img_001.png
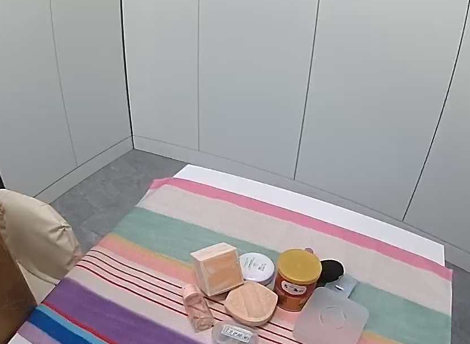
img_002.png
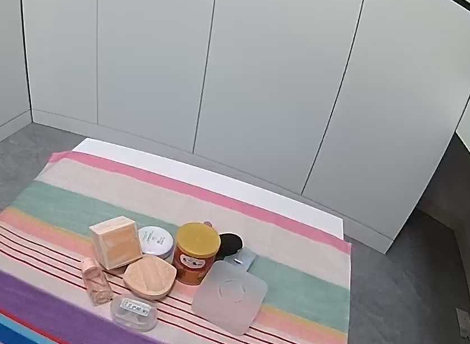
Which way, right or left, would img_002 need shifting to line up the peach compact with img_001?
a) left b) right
b) right

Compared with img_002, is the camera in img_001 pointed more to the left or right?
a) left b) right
a) left

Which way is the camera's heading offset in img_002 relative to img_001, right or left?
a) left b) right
b) right

